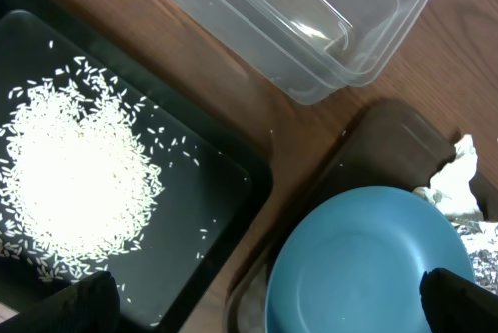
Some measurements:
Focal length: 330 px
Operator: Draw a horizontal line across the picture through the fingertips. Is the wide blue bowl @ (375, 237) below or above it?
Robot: In the picture, the wide blue bowl @ (375, 237) is above the fingertips.
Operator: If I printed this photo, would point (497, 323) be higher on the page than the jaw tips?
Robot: No.
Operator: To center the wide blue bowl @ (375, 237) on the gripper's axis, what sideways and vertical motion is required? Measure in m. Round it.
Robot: It's 0.11 meters right and 0.13 meters down.
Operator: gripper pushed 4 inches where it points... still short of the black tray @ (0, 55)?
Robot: Yes.
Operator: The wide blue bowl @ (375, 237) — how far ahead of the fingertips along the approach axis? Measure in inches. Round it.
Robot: It's 8 inches.
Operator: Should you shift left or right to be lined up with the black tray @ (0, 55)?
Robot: Confirmed: left.
